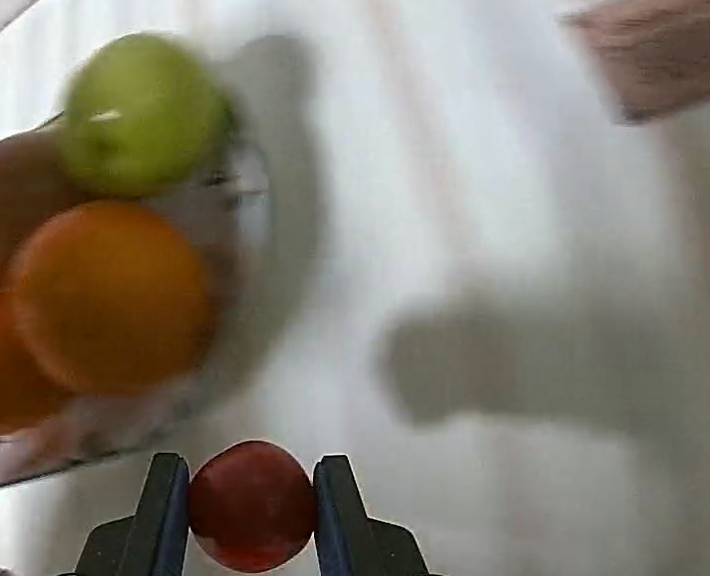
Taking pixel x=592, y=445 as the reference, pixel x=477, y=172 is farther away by 34 mm.
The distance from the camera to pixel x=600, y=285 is 168 mm.
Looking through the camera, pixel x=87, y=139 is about 169 mm away.
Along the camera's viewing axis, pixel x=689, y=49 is 172 mm out.
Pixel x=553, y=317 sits 171 mm from the camera.
